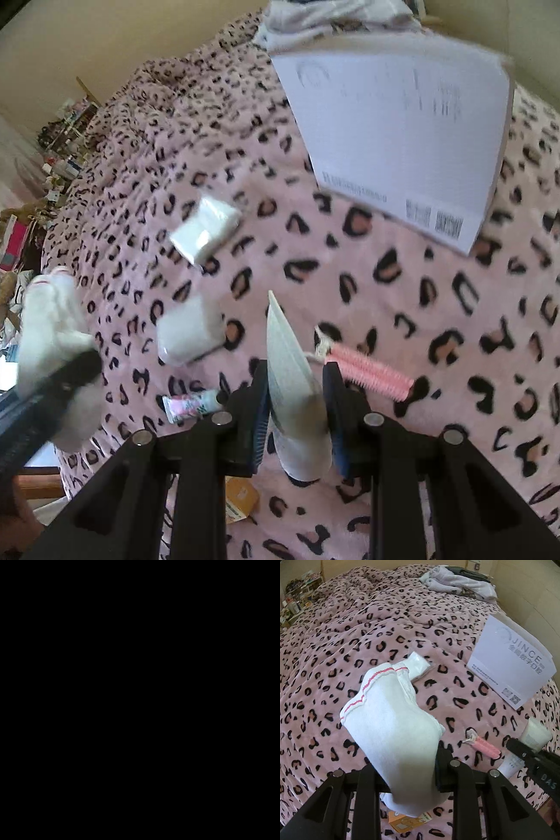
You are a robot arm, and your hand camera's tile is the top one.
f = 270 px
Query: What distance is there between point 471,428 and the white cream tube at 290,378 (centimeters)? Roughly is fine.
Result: Straight line: 21cm.
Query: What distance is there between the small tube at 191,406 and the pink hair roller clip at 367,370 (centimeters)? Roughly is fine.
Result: Straight line: 21cm.
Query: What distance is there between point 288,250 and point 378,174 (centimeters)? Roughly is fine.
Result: Straight line: 13cm.
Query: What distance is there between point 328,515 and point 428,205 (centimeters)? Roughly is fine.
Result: Straight line: 33cm.
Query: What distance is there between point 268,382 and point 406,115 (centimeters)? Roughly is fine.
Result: Straight line: 19cm.
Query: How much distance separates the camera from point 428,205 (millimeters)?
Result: Looks like 205mm.
